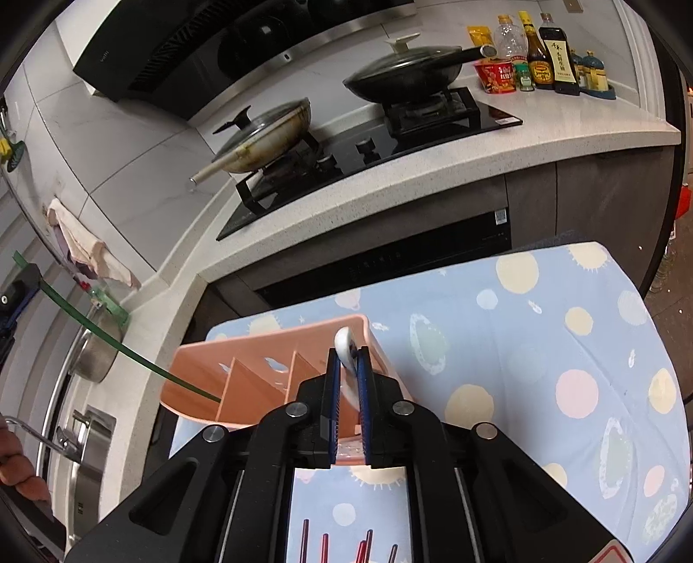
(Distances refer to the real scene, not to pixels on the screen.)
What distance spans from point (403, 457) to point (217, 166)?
22.35 inches

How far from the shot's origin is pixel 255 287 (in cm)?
61.1

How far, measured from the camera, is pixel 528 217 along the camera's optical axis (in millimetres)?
433

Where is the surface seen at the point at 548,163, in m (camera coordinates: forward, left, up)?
(0.341, -0.358, 0.230)

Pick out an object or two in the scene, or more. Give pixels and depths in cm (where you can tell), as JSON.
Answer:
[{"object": "cloth-covered desk", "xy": [542, 329], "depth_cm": 21.6}, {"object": "white spoon", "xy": [347, 347]}]

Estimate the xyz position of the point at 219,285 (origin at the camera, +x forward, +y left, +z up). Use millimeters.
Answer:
(606, 316, 15)

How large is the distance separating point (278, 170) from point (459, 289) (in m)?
0.603

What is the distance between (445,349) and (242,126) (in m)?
0.695

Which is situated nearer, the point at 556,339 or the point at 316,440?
the point at 316,440

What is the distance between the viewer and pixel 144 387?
0.363 meters

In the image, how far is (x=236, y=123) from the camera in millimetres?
556

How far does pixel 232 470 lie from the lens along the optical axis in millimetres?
57

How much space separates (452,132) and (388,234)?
0.848 ft

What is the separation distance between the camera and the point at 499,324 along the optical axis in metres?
0.243

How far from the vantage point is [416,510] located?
0.137ft

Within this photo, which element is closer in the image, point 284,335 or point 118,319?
point 284,335

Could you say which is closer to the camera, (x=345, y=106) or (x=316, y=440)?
(x=316, y=440)

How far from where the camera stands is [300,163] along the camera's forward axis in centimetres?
65.8
